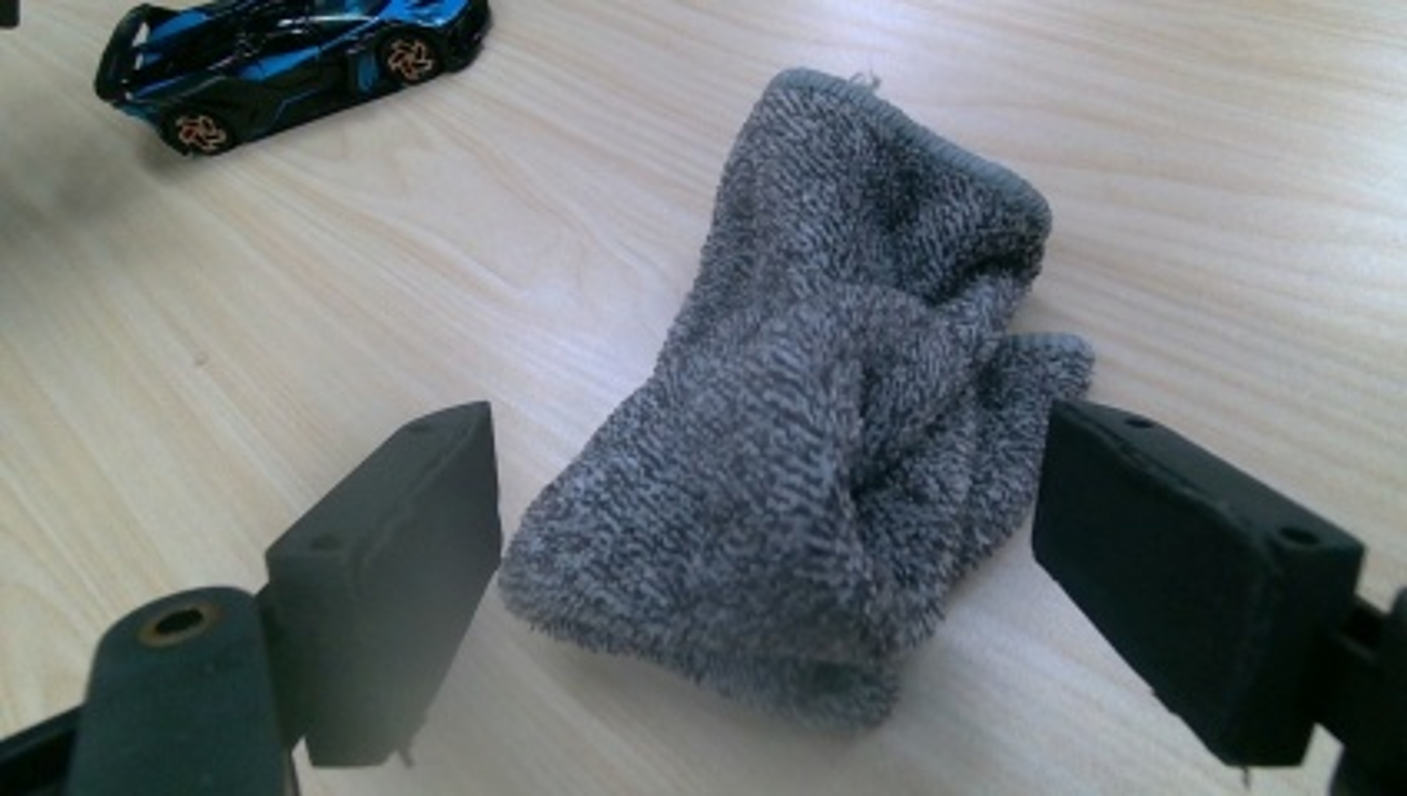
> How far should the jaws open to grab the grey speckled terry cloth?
3.6 inches
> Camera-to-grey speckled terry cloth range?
3.9 inches
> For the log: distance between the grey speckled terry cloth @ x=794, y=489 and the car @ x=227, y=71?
11.7 inches
